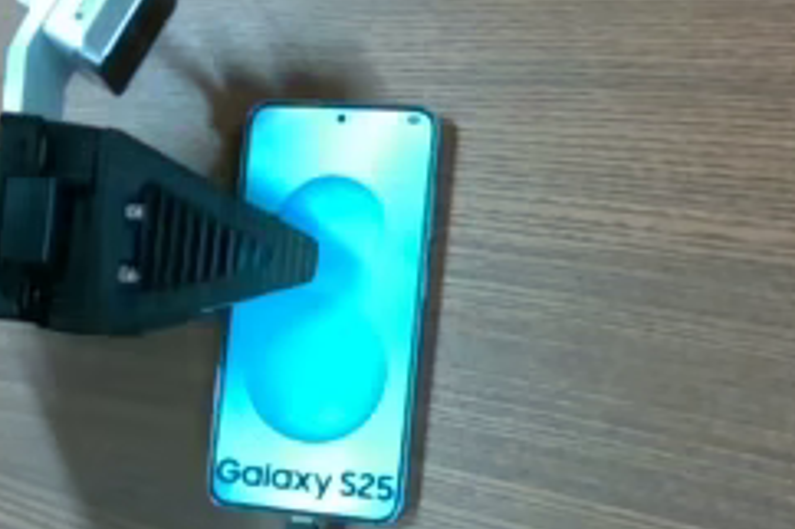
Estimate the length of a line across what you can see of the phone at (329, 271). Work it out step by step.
Physical size ≈ 14.6 cm
Endpoints: (304, 515), (346, 106)
Size in pixels = sqrt((346 - 304)^2 + (515 - 106)^2) = 411 px
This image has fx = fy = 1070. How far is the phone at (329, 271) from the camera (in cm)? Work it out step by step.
Distance from the camera = focal length * physical size / size in pixels = 1070 * 14.6 / 411 = 38.0 cm
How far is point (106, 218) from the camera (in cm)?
34.0
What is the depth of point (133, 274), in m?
0.345
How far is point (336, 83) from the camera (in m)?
0.400
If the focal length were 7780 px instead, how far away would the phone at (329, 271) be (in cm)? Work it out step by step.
Distance from the camera = focal length * physical size / size in pixels = 7780 * 14.6 / 411 = 276.4 cm
